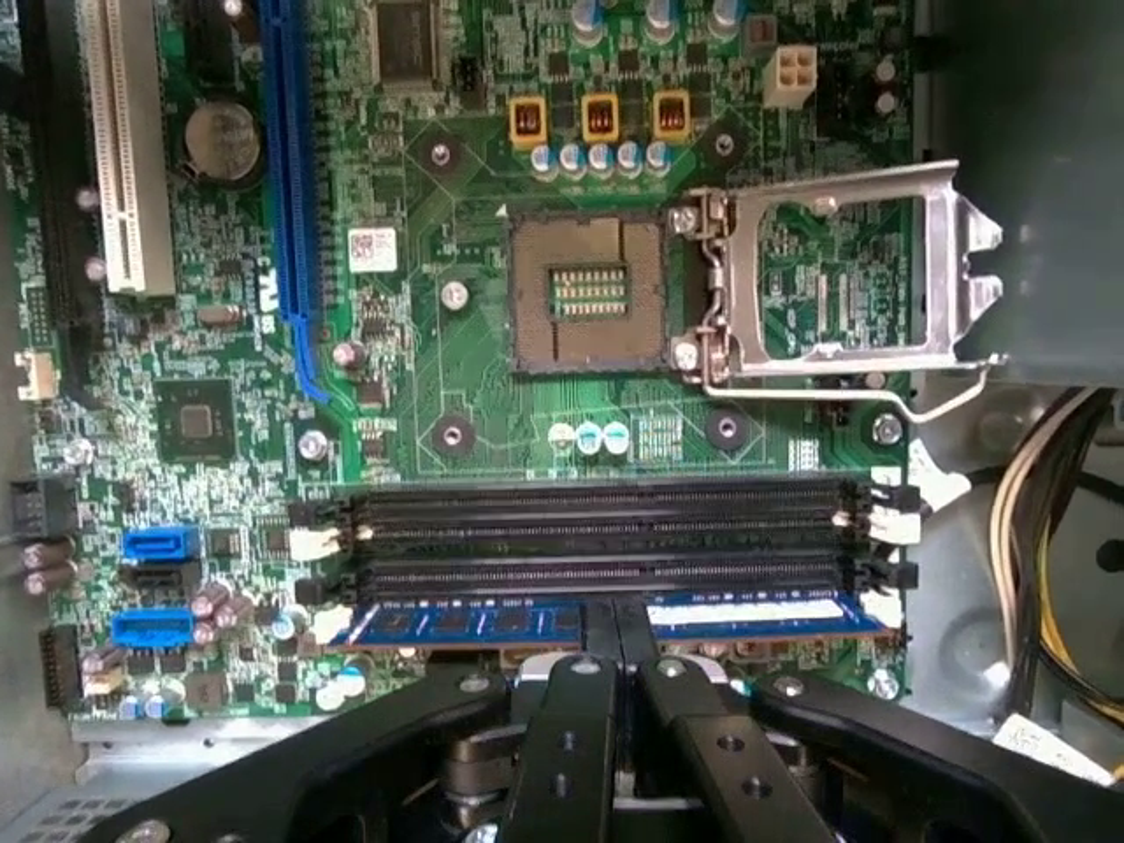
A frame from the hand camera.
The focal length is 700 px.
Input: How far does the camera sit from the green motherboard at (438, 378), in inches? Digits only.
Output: 7
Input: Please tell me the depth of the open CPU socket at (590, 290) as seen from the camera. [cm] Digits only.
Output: 18
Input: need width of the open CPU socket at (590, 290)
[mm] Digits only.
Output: 41
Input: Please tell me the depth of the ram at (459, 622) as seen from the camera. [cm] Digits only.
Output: 18
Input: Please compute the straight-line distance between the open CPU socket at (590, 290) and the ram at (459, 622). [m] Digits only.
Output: 0.09
